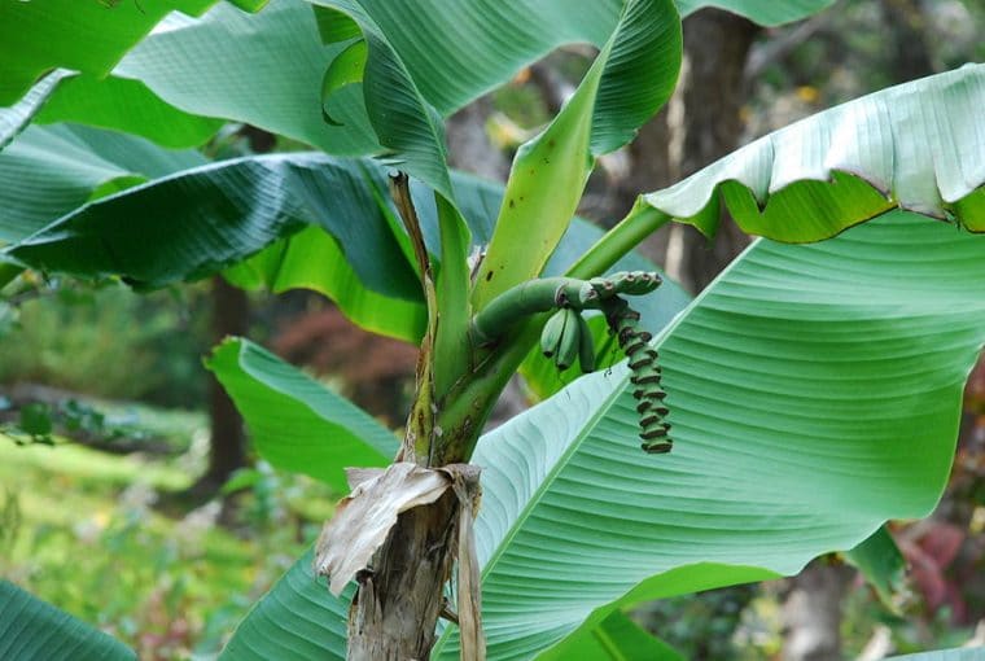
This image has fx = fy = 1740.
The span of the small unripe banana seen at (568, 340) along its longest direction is 7 cm.
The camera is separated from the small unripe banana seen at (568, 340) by 206 cm.
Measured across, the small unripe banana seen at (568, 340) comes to 2 cm.
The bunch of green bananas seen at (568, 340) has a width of 6 cm.
